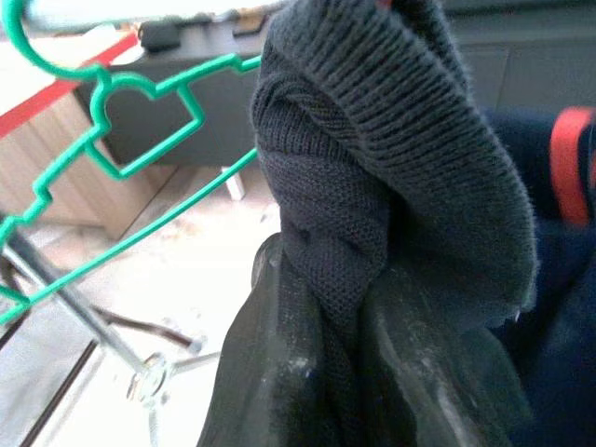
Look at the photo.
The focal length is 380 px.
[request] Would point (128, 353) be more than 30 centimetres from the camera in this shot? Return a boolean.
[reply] True
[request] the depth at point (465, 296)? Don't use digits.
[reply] Eight centimetres.
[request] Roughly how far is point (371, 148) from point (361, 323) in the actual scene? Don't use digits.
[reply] Three centimetres.
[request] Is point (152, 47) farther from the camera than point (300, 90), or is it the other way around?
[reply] Point (152, 47).
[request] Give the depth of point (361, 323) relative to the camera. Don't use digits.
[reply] Six centimetres.
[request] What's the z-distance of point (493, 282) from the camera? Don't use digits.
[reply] Eight centimetres.
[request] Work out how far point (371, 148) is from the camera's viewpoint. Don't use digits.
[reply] Six centimetres.
